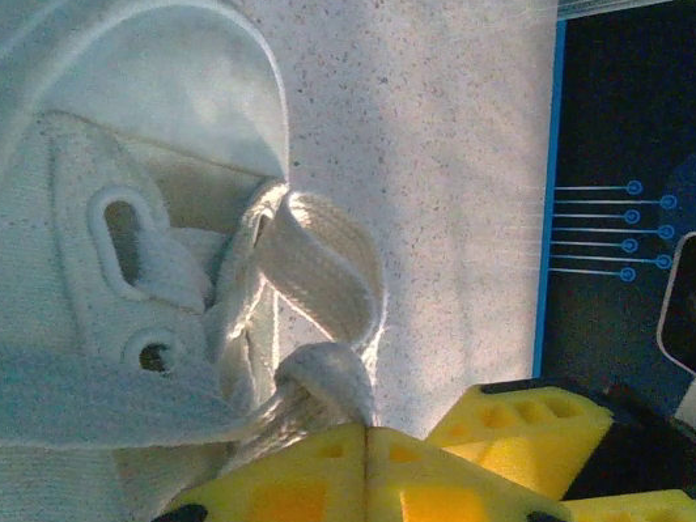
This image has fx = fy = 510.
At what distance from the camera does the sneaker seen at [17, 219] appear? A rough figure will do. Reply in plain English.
Approximately 0.10m.
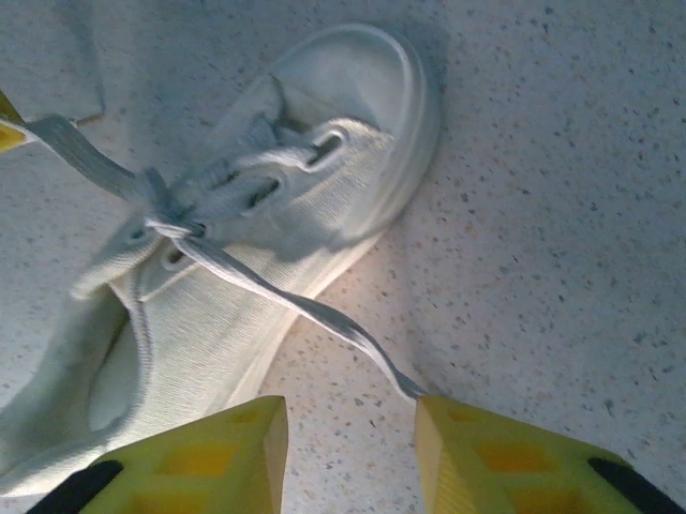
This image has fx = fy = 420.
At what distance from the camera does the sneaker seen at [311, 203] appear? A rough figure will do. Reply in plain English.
Approximately 0.17m.
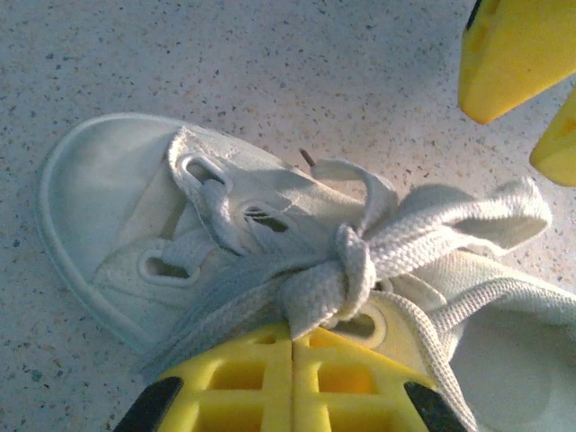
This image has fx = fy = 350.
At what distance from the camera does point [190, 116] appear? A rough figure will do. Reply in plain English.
Approximately 0.20m.
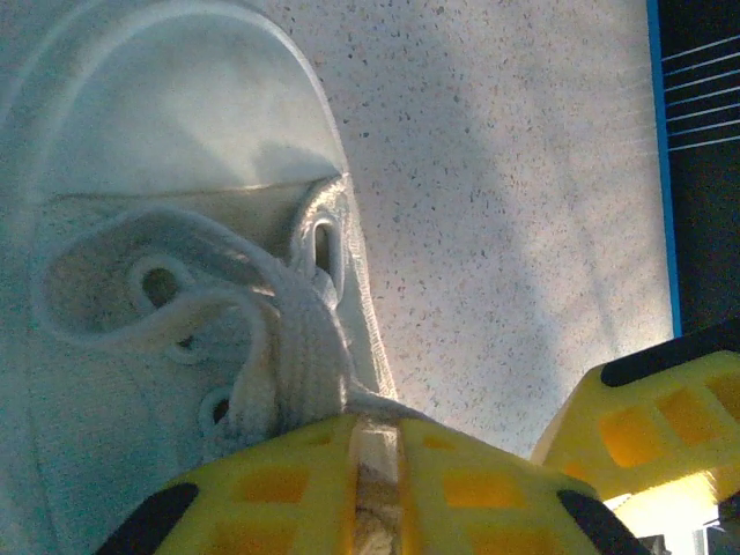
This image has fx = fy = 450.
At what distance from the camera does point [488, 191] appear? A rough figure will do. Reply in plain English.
Approximately 0.26m.
